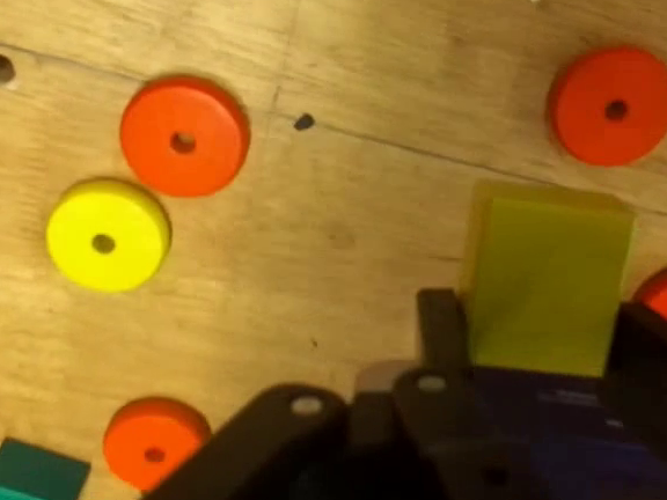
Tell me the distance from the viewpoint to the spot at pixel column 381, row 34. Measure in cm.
roughly 24.4 centimetres
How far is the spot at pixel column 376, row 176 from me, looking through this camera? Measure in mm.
roughly 266 millimetres
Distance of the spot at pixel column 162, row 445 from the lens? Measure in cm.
roughly 30.6 centimetres
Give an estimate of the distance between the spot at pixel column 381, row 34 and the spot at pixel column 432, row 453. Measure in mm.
roughly 166 millimetres
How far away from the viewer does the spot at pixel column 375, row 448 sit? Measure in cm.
roughly 11.9 centimetres
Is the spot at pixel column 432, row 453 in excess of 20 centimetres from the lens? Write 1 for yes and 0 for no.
0
